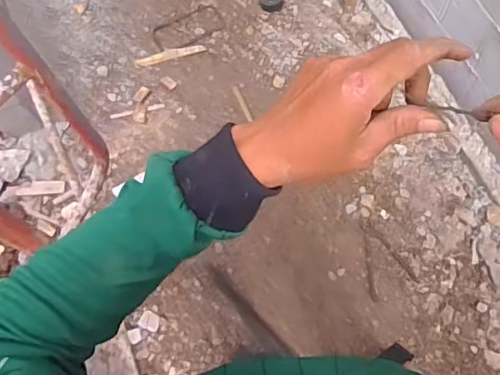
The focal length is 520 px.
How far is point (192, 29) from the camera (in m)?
1.829
